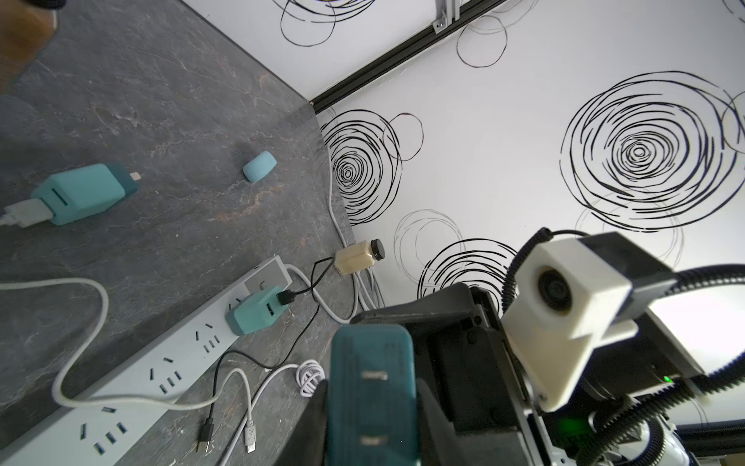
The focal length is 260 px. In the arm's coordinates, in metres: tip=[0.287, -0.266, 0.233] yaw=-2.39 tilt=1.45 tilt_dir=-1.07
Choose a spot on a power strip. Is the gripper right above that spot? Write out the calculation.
Power strip: at (81, 435)
Going straight down, the gripper lands at: (79, 443)
Offset right in the image ≈ -0.001 m
Offset up in the image ≈ 0.004 m
Image right, in the arm's axes = (cos(yaw), sin(yaw)) = (cos(-2.39), sin(-2.39)) = (-0.731, -0.683)
Image up, in the arm's axes = (-sin(yaw), cos(yaw)) = (0.683, -0.731)
Move = offset right · image right + offset up · image up = -0.001 · (-0.731, -0.683) + 0.004 · (0.683, -0.731) = (0.003, -0.002) m
Goal = tip + move = (0.287, -0.266) + (0.003, -0.002) = (0.290, -0.268) m
Length of the move = √(0.003² + (-0.002)²) = 0.004 m
Lined up (within 0.02 m)? 0.004 < 0.02, so yes
